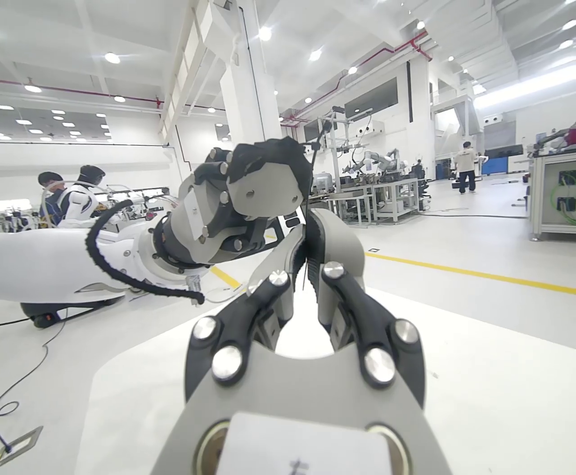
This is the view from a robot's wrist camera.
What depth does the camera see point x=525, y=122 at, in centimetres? 488.7 centimetres
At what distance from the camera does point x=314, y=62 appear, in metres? 4.706 metres
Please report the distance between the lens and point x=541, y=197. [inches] 85.6 inches
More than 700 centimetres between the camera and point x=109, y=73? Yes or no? No
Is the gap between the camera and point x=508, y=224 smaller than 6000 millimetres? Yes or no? Yes
